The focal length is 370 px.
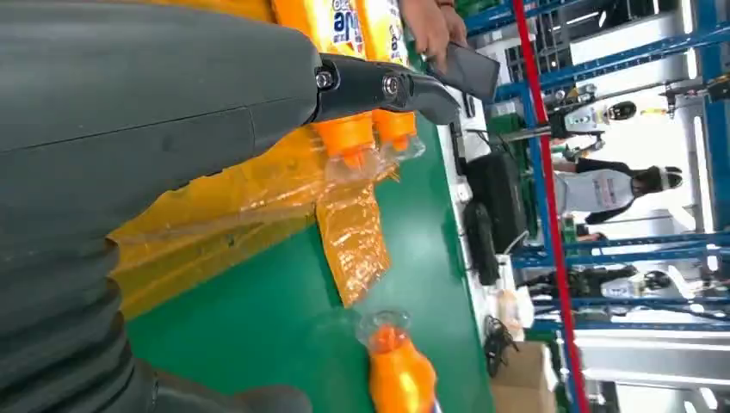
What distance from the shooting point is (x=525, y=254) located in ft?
6.758

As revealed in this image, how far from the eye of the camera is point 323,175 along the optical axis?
383mm

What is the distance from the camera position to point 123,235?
0.214 meters

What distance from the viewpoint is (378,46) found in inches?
16.11

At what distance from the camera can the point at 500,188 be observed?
836 mm

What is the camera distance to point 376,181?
1.616 feet
